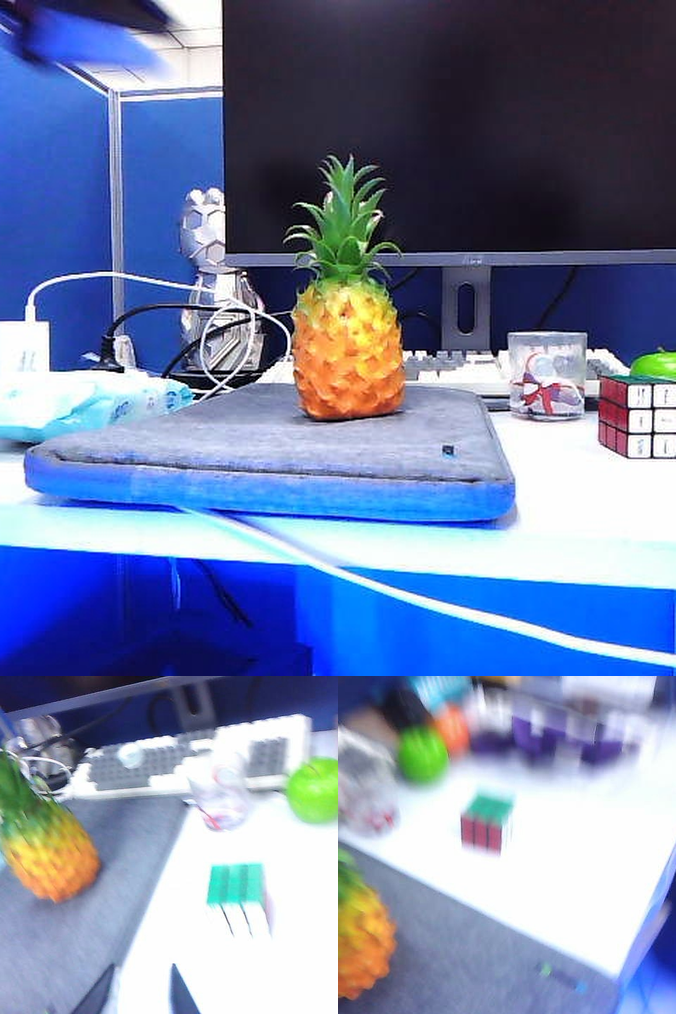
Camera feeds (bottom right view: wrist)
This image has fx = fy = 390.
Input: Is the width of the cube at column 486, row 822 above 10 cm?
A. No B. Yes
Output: A
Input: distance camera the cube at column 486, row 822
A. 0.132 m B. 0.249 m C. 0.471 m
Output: C
